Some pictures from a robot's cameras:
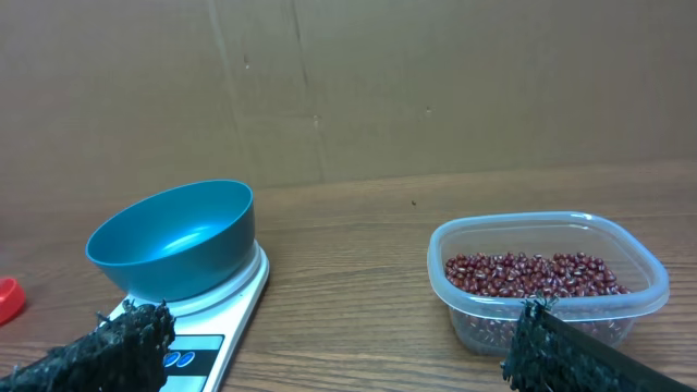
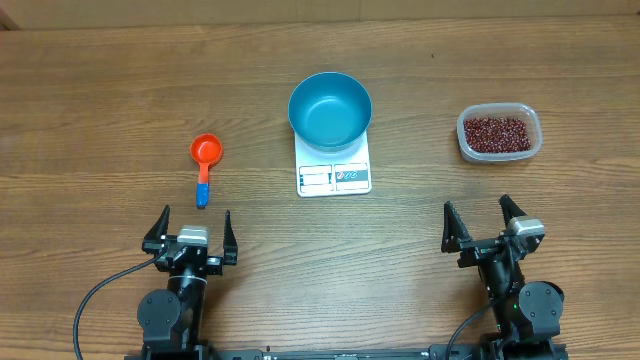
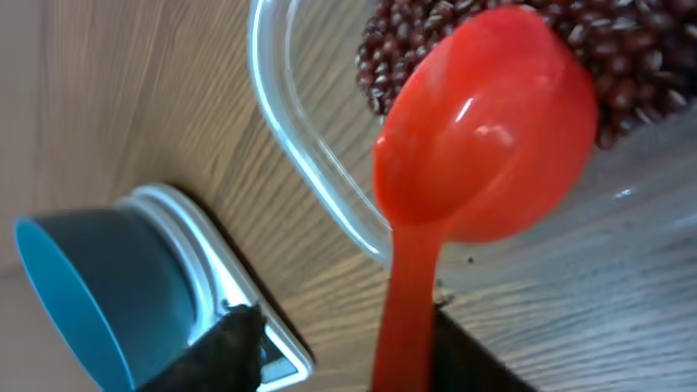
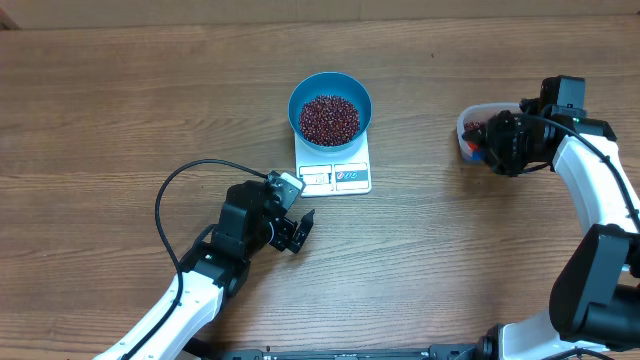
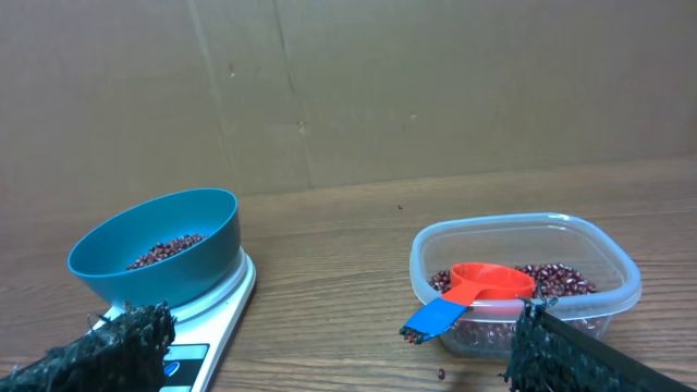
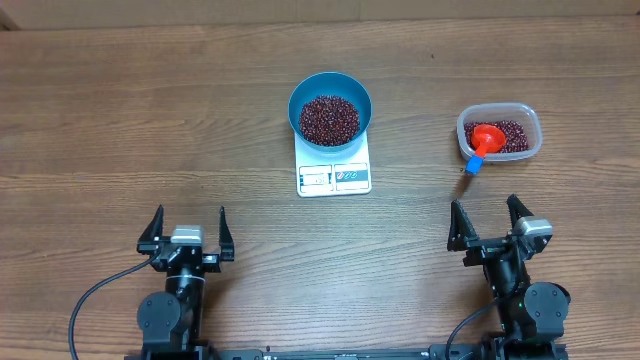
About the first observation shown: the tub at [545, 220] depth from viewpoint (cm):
32.0
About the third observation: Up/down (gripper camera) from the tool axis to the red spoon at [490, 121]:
up
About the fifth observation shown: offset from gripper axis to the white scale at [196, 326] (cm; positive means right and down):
-14.5, 18.5
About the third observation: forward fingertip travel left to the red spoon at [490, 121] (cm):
1.8
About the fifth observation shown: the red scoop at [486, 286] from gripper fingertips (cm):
20.3
